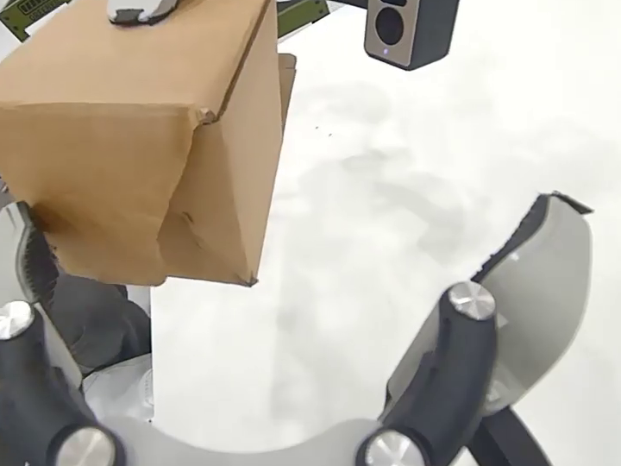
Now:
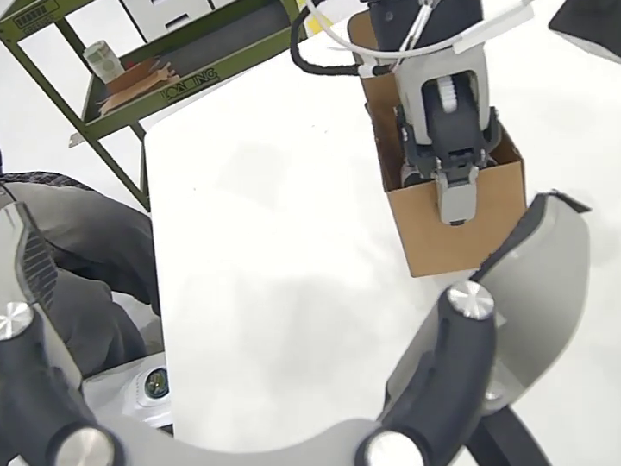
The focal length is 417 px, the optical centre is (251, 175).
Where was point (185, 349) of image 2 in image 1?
[172, 376]
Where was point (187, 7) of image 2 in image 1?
out of view
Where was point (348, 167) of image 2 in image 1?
[351, 181]
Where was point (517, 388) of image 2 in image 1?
on the gripper
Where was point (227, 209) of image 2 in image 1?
hidden
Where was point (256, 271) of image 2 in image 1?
[247, 296]
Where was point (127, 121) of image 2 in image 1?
hidden
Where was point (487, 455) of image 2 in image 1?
on the gripper
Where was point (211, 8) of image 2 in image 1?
out of view
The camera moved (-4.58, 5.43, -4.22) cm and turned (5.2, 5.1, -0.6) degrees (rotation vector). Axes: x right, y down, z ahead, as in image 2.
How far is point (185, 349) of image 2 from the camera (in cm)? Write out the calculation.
Same point in image 1: (172, 376)
Lens distortion: small
With the camera's turn undone = (172, 376) rotated by (-5.2, -5.1, 0.6) degrees = (125, 429)
Shift in y = 429 - 349 = 80 px
Pixels from centre = 429 - 175 = 254 px
Depth = (focal length * move down - pixels from centre * move ahead) / shift = (417 * 5.43 - 254 * (-4.22)) / 80 = (2264.31 - (-1071.88)) / 80 = 3336.19 / 80 = 41.7 cm
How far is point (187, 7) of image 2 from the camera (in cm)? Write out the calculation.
Same point in image 1: out of view, so can't triangulate
Depth ≈ 178.2 cm
